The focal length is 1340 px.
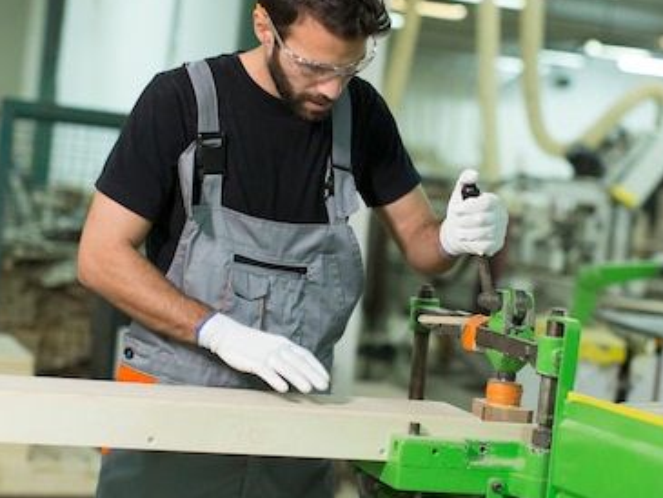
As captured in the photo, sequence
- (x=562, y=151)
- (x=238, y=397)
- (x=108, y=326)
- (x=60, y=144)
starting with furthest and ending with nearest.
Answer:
1. (x=562, y=151)
2. (x=60, y=144)
3. (x=108, y=326)
4. (x=238, y=397)

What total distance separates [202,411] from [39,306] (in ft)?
14.7

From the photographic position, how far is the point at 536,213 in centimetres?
813

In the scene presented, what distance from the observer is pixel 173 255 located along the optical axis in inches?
94.9

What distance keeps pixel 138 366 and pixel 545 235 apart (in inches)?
230

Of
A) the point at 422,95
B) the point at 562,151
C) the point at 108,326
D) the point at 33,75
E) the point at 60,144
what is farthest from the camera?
the point at 422,95

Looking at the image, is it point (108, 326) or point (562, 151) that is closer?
point (108, 326)

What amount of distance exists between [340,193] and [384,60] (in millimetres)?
3294

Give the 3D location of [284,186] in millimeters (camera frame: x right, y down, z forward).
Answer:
(-85, -113, 2423)

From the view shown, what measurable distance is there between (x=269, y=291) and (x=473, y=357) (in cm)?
631

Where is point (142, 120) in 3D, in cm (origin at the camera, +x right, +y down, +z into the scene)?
(-33, -22, 234)

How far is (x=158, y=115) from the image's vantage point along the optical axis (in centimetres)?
234

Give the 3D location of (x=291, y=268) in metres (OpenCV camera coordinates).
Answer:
(-0.07, 0.03, 2.39)

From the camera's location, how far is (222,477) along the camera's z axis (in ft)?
7.64

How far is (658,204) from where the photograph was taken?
12177 millimetres

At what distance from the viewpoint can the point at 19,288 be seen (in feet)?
20.8

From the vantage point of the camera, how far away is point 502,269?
8.08 meters

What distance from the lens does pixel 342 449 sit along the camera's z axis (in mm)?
2122

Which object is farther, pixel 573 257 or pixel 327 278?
pixel 573 257

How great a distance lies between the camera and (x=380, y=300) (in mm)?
9262

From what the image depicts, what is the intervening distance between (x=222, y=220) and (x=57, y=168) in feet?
17.2

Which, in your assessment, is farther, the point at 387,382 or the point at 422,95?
the point at 422,95

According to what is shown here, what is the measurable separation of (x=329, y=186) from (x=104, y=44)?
19.3 ft
